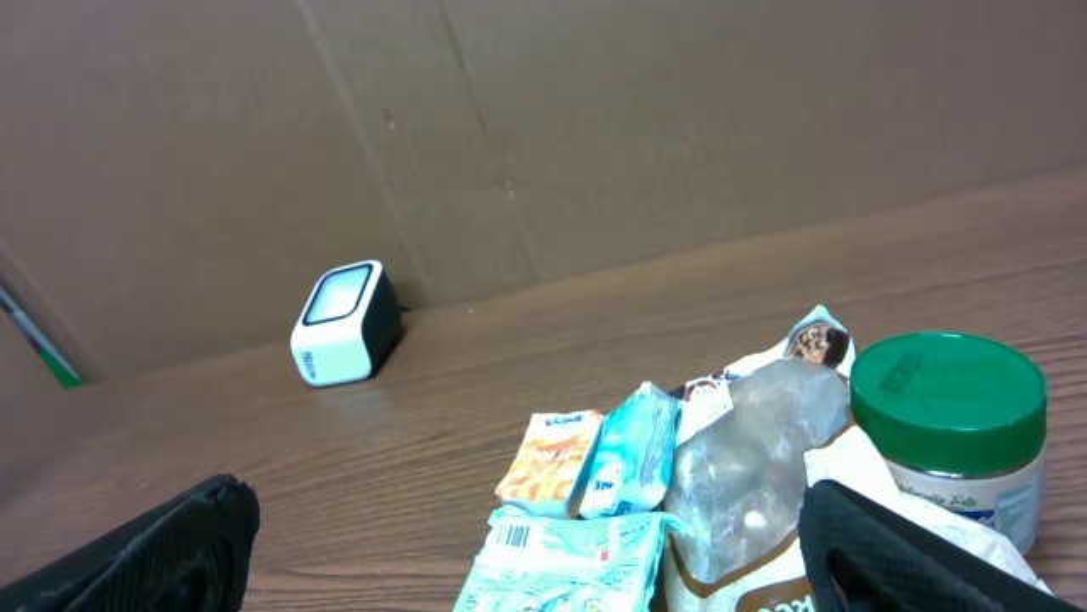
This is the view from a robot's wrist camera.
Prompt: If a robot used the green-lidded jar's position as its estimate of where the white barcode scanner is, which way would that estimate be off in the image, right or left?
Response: right

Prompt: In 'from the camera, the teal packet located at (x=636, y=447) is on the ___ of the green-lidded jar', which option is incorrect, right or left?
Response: right

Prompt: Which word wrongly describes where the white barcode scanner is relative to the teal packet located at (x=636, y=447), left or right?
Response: right

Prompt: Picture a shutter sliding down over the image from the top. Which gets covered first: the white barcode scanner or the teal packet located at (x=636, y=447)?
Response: the white barcode scanner

